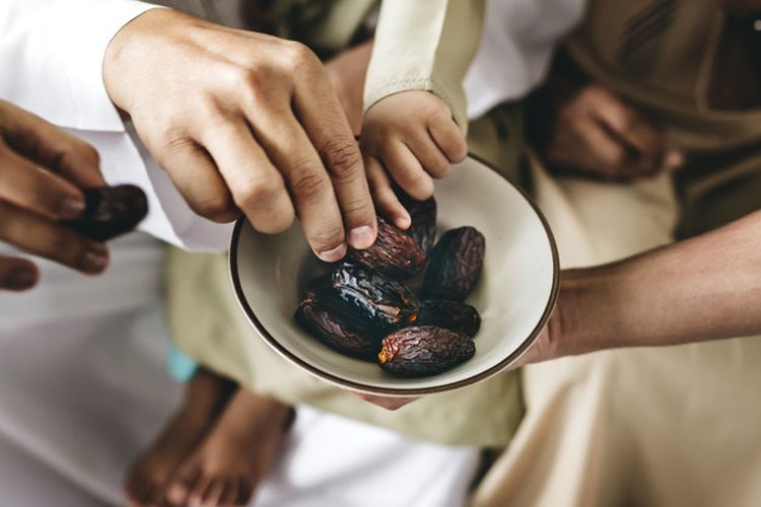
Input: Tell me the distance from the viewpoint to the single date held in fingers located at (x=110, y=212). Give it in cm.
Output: about 54.5cm
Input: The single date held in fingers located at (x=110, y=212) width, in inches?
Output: about 1.0in
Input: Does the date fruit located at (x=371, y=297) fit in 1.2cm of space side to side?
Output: no
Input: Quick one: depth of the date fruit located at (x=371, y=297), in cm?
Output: about 46.8cm
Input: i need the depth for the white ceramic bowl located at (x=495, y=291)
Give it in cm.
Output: about 49.1cm
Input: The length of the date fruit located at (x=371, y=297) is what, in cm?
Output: about 4.6cm
